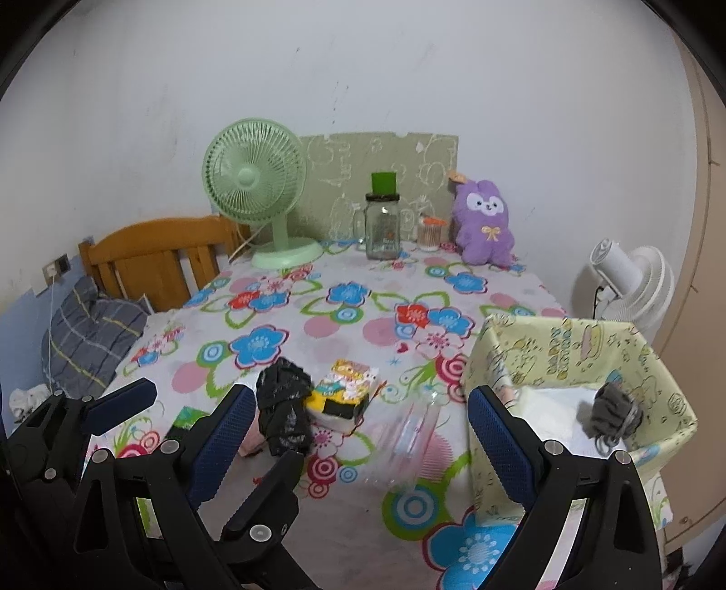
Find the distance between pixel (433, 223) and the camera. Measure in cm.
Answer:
57.5cm
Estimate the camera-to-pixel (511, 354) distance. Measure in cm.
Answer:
23.3cm
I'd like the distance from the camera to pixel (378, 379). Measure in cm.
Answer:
29.0cm
